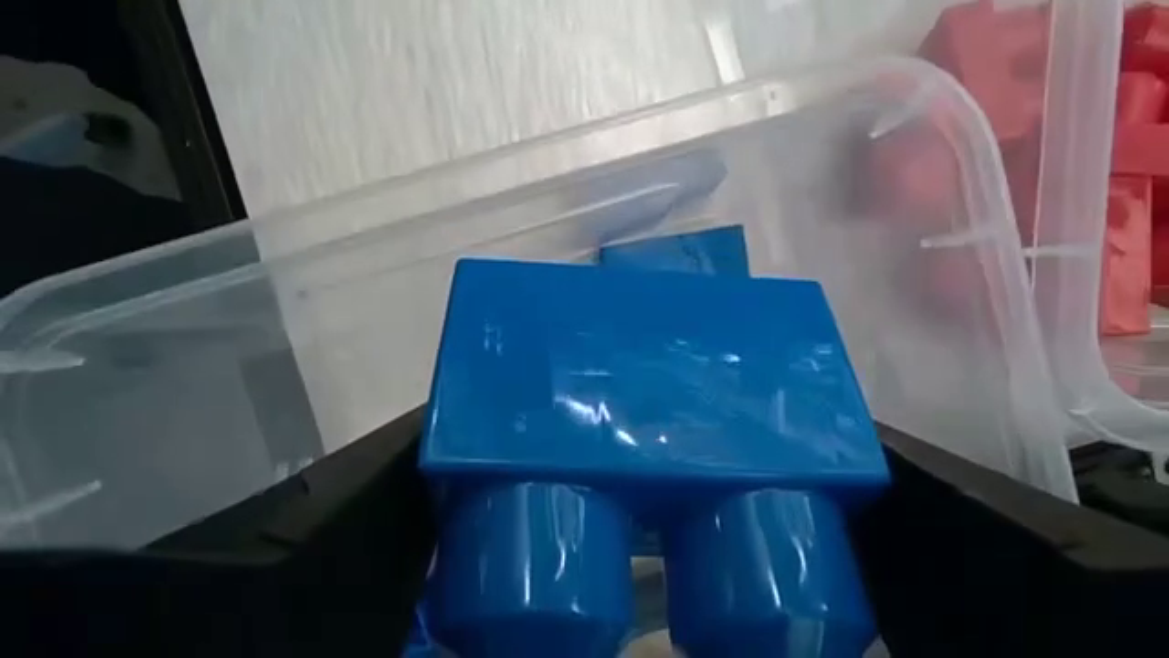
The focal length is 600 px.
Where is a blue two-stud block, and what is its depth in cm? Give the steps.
Position in the image: (647, 401)
Opposite edges: (421, 458), (883, 458)
Span in pixels = 883 − 421 = 462 px
Actual span ≈ 6.1 cm
Distance = focal length × actual span / span in pixels = 600 × 6.1 / 462 = 7.9 cm
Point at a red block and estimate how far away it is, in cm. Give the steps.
Position in the image: (1126, 282)
Opposite edges: (1124, 334), (1129, 178)
Span in pixels = √((1129 − 1124)² + (334 − 178)²) = 156 px
Actual span ≈ 6.2 cm
Distance = focal length × actual span / span in pixels = 600 × 6.2 / 156 = 23.8 cm
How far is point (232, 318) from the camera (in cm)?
28.6
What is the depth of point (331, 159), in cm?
28.1
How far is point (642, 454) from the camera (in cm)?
7.7
